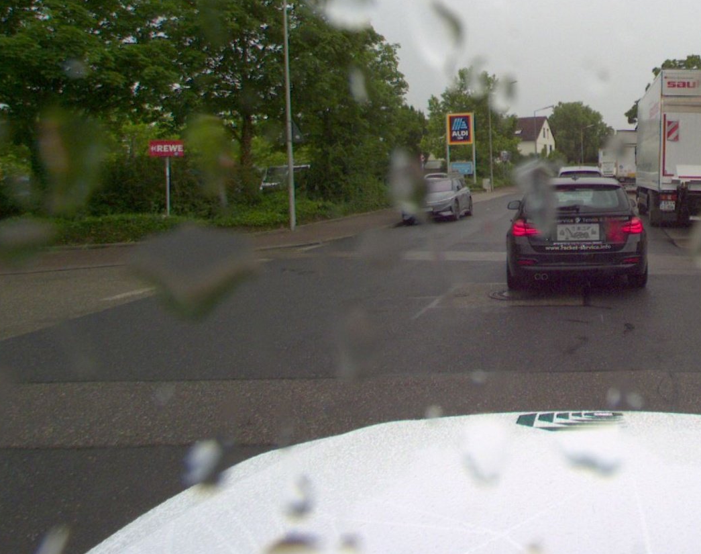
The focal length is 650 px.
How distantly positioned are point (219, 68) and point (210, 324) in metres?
16.6

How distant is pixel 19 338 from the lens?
802 cm

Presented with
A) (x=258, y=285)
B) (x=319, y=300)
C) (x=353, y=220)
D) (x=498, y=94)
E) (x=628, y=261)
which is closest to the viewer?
(x=628, y=261)

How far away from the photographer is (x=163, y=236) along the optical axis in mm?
18462

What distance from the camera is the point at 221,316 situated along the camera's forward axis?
26.7ft

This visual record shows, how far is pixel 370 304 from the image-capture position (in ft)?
26.3

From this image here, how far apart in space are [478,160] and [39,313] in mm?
51252

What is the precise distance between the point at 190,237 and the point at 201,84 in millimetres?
8510

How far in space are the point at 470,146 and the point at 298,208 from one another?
126ft

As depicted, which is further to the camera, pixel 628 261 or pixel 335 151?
pixel 335 151

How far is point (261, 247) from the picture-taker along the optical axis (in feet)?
55.4

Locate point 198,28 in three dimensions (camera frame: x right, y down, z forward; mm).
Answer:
(-4074, -6917, 19629)

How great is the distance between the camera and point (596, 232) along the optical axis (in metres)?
7.03

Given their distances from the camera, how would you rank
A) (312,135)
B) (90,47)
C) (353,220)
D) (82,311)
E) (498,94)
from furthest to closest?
(498,94), (312,135), (353,220), (90,47), (82,311)

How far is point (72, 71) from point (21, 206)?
533 centimetres

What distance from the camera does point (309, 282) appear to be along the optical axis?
403 inches

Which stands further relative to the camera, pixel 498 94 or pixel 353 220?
pixel 498 94

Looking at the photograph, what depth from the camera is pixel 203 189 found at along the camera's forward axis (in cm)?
1975

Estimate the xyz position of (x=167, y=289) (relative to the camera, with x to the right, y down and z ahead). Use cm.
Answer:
(-239, 9, 1064)

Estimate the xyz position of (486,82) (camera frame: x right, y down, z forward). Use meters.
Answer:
(12.49, -18.07, 59.97)

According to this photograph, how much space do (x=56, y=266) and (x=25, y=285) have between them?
3.32m

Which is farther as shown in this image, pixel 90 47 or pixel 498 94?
pixel 498 94

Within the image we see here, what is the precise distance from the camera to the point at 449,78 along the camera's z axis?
6128 centimetres
